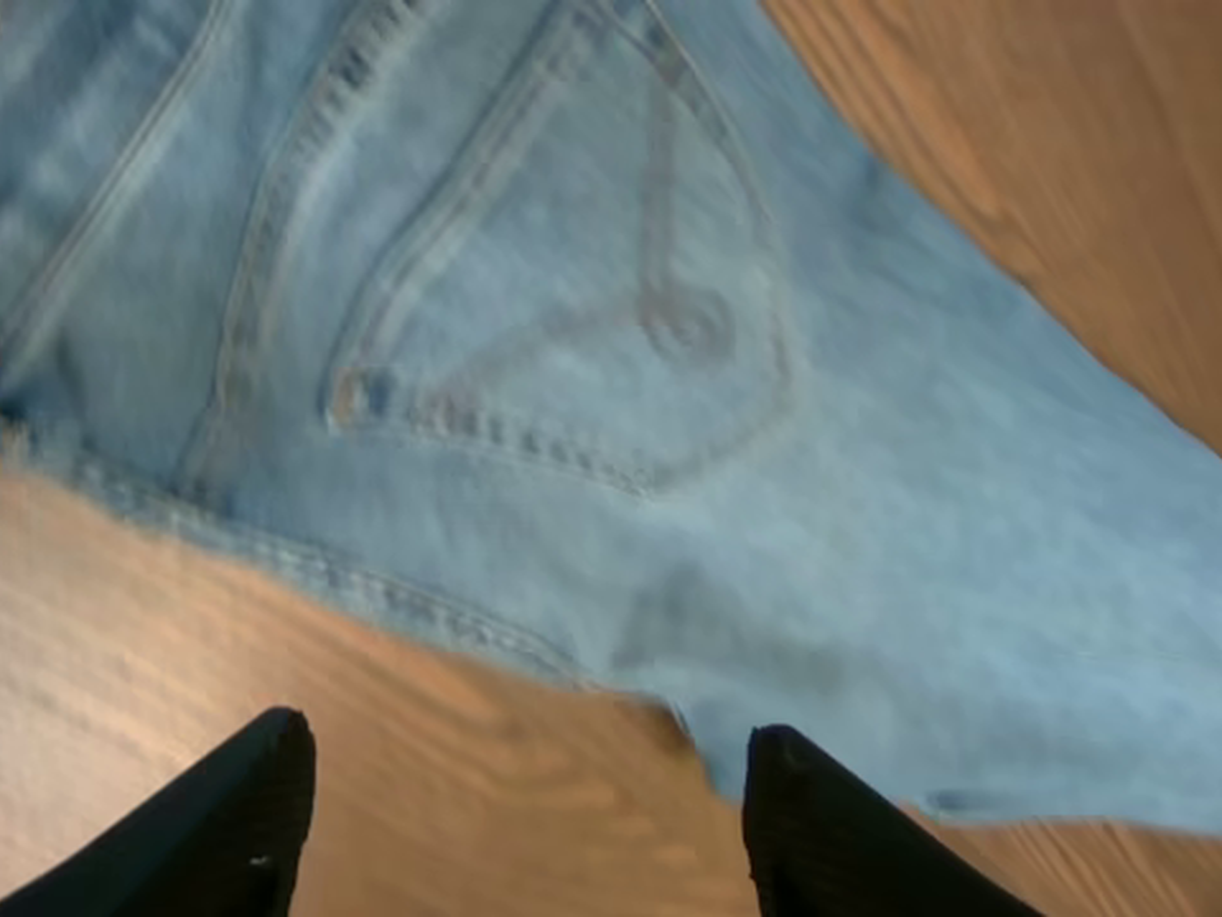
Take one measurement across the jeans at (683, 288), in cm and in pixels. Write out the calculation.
Actual size: about 24.2 cm
Endpoints: (514, 668), (791, 49)
Apparent size = sqrt((791 - 514)^2 + (668 - 49)^2) = 678 px
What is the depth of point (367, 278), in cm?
25.7
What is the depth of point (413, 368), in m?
0.269
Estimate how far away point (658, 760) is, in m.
0.347
